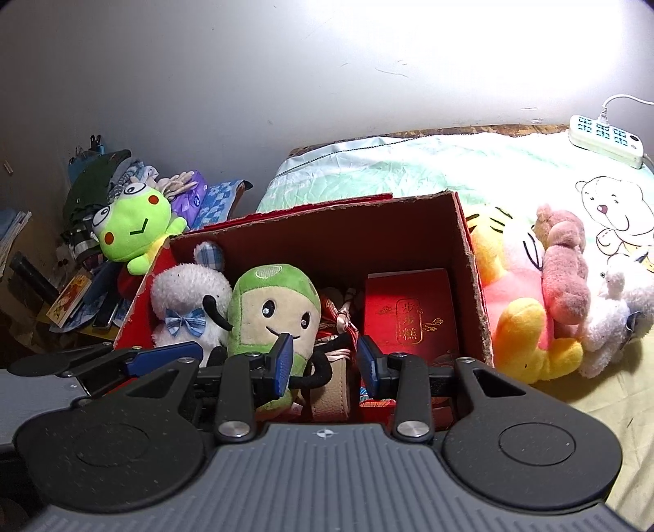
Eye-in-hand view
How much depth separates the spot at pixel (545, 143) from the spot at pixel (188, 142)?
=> 28cm
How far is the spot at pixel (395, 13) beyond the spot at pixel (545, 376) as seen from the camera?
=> 20cm
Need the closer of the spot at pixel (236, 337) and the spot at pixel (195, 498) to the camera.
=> The spot at pixel (195, 498)
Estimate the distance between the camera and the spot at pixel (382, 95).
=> 54cm
